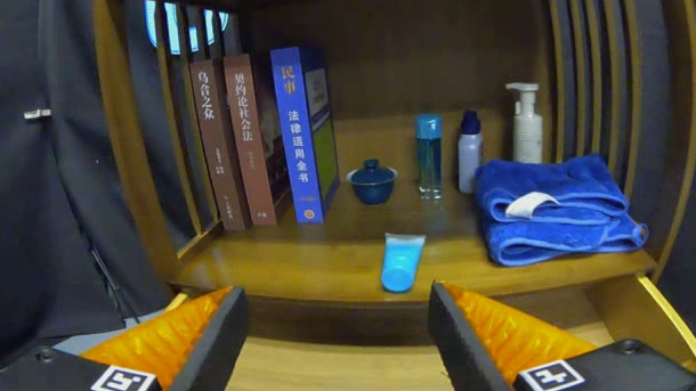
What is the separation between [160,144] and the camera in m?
1.034

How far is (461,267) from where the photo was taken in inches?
14.53

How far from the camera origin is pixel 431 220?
0.486 meters

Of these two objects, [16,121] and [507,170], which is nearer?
[507,170]

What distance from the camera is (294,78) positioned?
436mm

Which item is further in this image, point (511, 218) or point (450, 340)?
point (511, 218)

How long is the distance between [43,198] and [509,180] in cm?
141.7

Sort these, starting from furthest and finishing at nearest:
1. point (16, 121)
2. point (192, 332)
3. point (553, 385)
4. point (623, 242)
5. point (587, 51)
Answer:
1. point (16, 121)
2. point (587, 51)
3. point (623, 242)
4. point (192, 332)
5. point (553, 385)

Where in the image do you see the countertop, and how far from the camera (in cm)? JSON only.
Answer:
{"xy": [284, 273], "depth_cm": 40.0}

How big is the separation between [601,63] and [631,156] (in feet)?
0.535

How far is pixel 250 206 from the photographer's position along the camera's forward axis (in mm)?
512

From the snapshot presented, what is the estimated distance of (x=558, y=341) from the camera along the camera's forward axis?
94 millimetres

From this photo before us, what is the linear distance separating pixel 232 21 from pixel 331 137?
0.920 feet

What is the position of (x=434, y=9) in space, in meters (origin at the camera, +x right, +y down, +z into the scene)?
(0.143, -0.339, 0.522)

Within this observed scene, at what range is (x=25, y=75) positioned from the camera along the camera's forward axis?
87.3cm

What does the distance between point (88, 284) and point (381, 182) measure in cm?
131.3

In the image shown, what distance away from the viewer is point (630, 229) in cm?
31.4

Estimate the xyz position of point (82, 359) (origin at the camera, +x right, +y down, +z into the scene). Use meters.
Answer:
(-0.070, 0.055, 0.073)
